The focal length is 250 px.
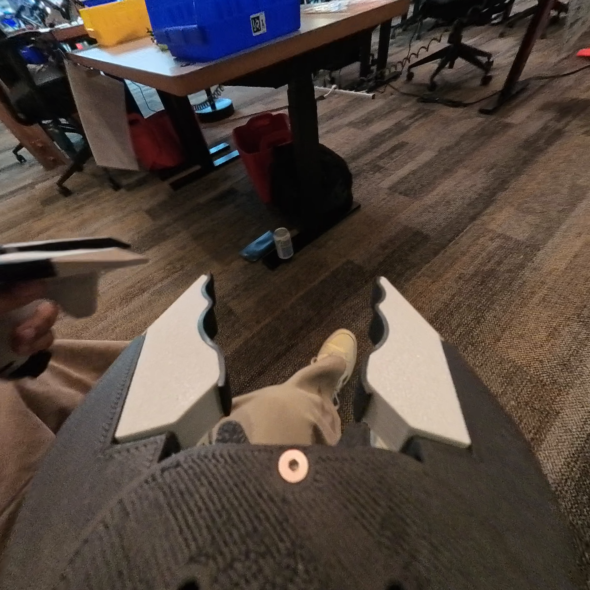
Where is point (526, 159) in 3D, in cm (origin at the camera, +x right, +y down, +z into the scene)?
(119.5, -69.8, 127.6)

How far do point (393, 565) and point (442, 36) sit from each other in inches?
182.51

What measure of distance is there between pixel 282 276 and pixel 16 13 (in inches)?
130.85

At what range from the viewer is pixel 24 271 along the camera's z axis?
0.589ft

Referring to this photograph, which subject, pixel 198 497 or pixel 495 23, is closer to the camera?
pixel 198 497

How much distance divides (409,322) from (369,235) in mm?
1089

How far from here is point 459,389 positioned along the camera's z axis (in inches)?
2.74

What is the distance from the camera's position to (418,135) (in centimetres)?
159.4

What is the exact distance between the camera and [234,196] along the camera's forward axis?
1464 millimetres

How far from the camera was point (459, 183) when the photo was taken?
124.2cm

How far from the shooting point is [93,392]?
68 mm

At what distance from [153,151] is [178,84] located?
1.459 m

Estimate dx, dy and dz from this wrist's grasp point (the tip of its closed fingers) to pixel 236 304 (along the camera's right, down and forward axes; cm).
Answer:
(-23.0, 5.4, 82.5)

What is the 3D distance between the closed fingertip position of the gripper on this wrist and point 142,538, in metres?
0.127

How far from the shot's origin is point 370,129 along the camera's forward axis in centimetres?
174.8

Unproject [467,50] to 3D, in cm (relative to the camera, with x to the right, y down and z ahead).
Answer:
(136.5, -193.2, 195.4)

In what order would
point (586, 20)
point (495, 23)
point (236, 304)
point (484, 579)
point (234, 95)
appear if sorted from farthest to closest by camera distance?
point (495, 23) > point (234, 95) > point (586, 20) > point (236, 304) > point (484, 579)

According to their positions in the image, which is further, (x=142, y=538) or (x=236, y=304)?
(x=236, y=304)

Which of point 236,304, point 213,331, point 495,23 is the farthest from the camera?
point 495,23

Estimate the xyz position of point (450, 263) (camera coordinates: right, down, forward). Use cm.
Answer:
(59.5, -12.0, 95.0)

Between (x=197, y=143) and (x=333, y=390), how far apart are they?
1.695 m

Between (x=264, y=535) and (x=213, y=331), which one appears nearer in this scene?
(x=264, y=535)

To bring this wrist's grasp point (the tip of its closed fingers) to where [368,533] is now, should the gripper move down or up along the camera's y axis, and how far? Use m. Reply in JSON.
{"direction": "down", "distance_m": 0.054}

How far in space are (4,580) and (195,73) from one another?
2.193 ft

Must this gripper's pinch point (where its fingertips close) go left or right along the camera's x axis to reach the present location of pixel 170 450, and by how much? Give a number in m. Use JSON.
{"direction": "left", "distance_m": 0.030}

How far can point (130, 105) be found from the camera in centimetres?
174.1

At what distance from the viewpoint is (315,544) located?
0.040 metres
